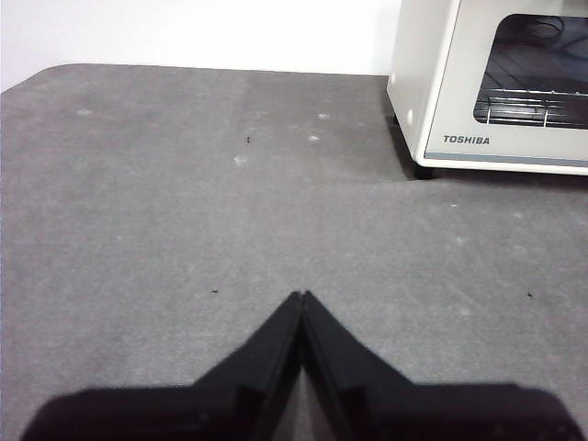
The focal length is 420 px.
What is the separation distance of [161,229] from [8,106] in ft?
1.15

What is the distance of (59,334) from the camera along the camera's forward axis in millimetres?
248

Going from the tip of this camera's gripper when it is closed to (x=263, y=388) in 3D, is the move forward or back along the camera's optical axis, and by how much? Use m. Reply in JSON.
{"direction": "back", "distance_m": 0.047}

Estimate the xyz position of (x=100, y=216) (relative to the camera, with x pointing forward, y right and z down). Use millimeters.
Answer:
(343, -164, -4)

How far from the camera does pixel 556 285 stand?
30.0 cm

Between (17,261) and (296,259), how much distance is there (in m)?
0.20

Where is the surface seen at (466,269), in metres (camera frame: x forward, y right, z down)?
(0.309, 0.122, 0.036)

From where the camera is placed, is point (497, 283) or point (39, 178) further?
point (39, 178)

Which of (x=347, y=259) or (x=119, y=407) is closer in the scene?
(x=119, y=407)

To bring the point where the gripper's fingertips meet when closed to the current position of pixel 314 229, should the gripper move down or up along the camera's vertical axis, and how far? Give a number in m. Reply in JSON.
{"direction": "up", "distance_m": 0.023}

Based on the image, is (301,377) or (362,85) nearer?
(301,377)

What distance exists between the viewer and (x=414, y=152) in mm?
393

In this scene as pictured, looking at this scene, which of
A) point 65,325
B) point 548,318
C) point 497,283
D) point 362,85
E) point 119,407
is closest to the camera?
point 119,407

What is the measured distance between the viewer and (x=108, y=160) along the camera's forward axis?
1.376 ft

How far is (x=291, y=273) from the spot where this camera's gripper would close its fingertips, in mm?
176

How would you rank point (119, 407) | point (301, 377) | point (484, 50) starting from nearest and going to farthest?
point (119, 407) → point (301, 377) → point (484, 50)

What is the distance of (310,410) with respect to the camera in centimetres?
21.5

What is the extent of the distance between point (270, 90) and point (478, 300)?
0.44 meters

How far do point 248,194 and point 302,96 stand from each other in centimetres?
26.7

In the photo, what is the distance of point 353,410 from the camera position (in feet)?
0.20

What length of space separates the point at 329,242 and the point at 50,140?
0.33 metres

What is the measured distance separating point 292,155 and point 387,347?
0.25 meters

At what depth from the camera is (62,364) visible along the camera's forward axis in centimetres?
23.2

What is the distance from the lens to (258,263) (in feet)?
1.00

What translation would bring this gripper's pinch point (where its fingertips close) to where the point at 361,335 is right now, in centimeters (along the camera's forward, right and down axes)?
(13.3, 3.6, 4.1)

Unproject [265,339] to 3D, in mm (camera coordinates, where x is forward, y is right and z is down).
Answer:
(97, -8, 28)

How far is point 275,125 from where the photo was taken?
50.8cm
